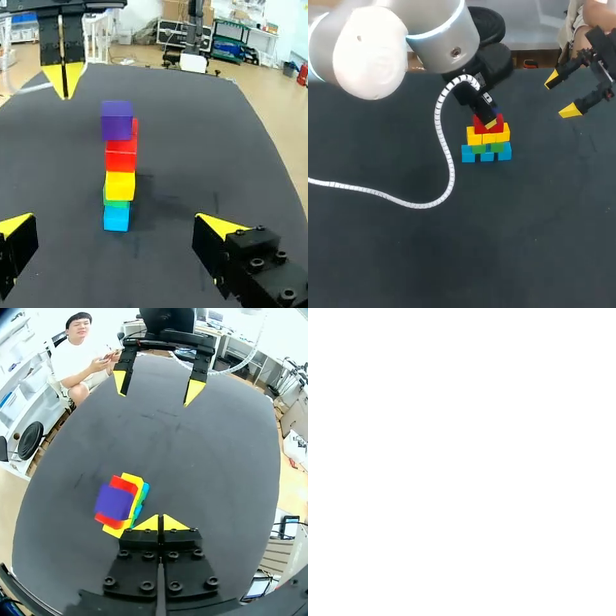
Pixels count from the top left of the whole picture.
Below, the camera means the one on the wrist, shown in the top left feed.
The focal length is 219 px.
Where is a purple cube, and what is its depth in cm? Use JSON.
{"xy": [115, 119], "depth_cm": 20.6}
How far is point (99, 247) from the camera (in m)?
0.246
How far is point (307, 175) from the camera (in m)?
1.279
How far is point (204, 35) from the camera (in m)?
3.178
